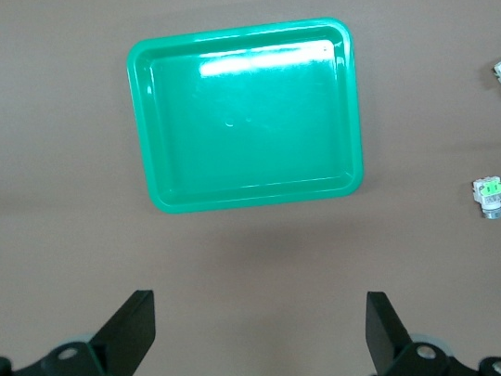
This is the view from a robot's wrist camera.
**Give me the width of the green tray, please. Measure in centimetres.**
33.1 cm

**Report the depth value at the green tray. Measure in centimetres.**
54.0 cm

